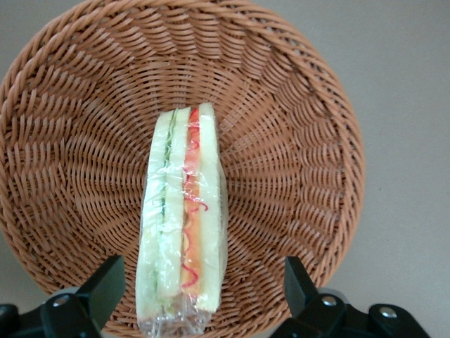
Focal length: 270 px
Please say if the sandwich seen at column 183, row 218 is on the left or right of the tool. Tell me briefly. Left, I think.
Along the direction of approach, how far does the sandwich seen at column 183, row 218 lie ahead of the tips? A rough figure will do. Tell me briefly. Around 1 cm forward.
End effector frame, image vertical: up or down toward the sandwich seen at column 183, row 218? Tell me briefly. Up, in the camera frame.
